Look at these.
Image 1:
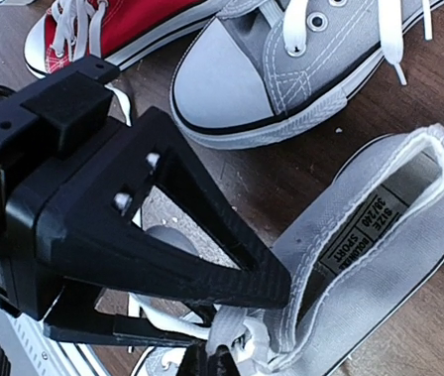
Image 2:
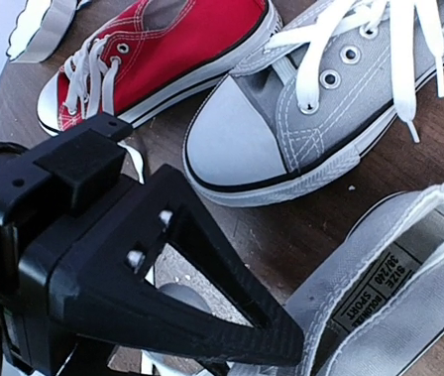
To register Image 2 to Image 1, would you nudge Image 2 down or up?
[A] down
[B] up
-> [B] up
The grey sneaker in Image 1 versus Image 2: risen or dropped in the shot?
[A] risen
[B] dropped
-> [A] risen
